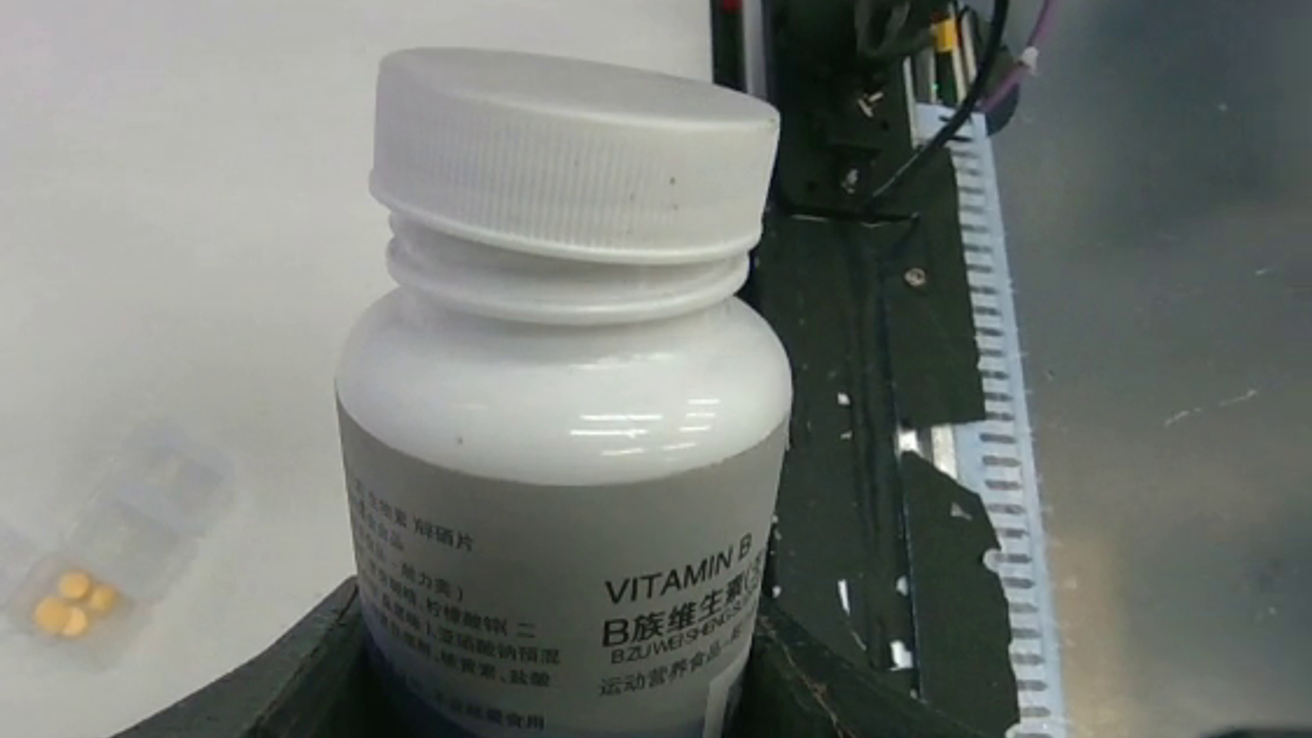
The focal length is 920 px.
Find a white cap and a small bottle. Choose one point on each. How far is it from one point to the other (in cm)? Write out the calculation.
White cap: at (524, 152), depth ≈ 7.4 cm
Small bottle: at (566, 398), depth ≈ 8.3 cm
Gap across the image ≈ 1.9 cm
Depth gap = 8.3 - 7.4 = 0.9 cm
Distance = sqrt(gap across the image^2 + depth gap^2) = sqrt(1.9^2 + 0.9^2) = 2.1 cm
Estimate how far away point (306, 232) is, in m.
0.389
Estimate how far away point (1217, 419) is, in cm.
43.5
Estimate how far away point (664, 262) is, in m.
0.079
